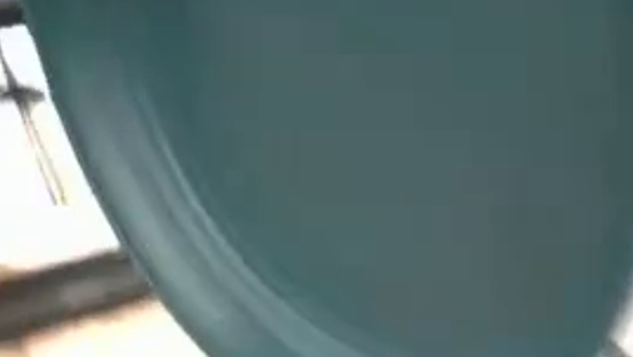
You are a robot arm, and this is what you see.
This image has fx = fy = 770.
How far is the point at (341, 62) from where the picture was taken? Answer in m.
0.18 m
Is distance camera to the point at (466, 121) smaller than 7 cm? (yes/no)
no
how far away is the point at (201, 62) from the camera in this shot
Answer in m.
0.22 m
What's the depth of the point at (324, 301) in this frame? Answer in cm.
20 cm
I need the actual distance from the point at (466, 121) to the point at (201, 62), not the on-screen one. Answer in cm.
9 cm
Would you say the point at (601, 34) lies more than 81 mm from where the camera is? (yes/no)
yes
